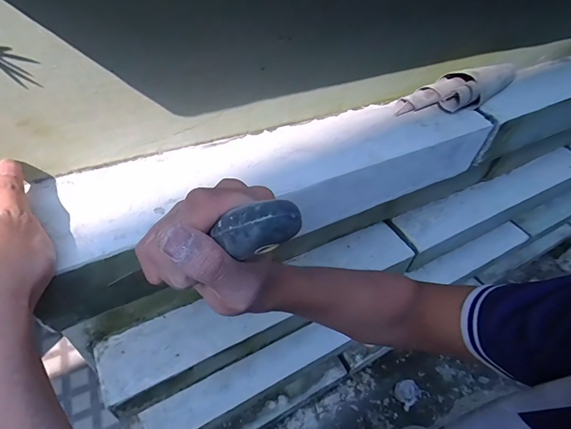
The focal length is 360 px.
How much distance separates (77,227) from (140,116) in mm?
105

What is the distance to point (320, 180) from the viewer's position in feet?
1.126

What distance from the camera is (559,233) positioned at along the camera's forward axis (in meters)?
1.325

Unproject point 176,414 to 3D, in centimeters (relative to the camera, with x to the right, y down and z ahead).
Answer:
(-20.8, 38.4, 68.0)

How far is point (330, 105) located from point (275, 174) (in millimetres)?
123

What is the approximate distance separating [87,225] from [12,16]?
0.471ft

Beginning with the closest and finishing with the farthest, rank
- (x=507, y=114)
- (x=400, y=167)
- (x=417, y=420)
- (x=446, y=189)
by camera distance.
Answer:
(x=400, y=167) → (x=507, y=114) → (x=446, y=189) → (x=417, y=420)

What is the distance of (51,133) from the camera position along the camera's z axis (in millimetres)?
280

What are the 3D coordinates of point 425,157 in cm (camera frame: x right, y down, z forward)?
(16.1, -6.5, 40.8)

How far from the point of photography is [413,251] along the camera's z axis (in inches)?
25.41

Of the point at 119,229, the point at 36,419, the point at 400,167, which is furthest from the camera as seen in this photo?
the point at 400,167

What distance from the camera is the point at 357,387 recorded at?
1479 mm

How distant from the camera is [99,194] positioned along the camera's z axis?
0.985 feet

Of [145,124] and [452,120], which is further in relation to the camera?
[452,120]

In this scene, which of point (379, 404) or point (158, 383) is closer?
point (158, 383)

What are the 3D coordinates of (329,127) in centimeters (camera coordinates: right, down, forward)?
(5.0, -9.9, 40.5)

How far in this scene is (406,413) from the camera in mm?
1427

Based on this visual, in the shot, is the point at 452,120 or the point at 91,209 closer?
the point at 91,209

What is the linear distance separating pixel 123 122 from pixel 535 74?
55.9 cm

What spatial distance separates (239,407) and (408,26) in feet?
2.502

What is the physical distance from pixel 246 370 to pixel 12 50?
675mm

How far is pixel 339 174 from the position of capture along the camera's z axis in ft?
1.145

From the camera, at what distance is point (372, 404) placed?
144.2cm
